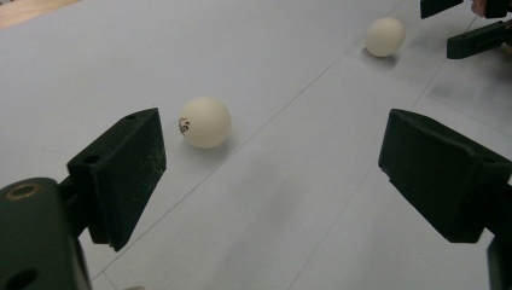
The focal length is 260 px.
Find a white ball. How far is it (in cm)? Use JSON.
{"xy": [205, 117], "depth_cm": 18.8}
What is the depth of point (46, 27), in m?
0.296
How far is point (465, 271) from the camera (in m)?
0.170
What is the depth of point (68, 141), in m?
0.207
